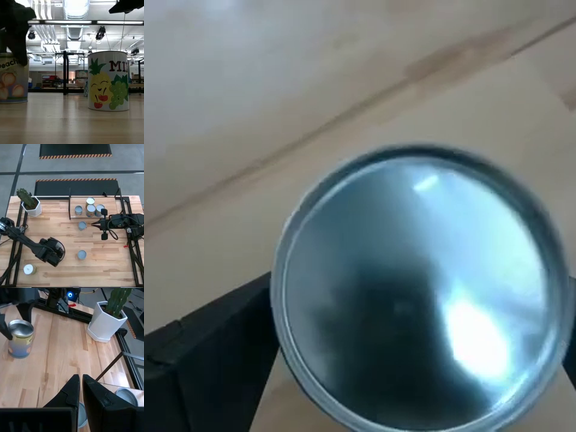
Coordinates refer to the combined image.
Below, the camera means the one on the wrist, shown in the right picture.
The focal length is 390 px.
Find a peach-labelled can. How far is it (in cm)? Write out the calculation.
Position in the image: (419, 283)
Endpoints: (270, 288), (575, 288)
Apparent size = 575 − 270 = 305 px
Actual size ≈ 7.0 cm
Depth = focal length × actual size ÷ apparent size = 390 × 7.0 ÷ 305 = 9.0 cm
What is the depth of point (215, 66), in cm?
21.2
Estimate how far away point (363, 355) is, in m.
0.088
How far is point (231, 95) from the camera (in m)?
0.208
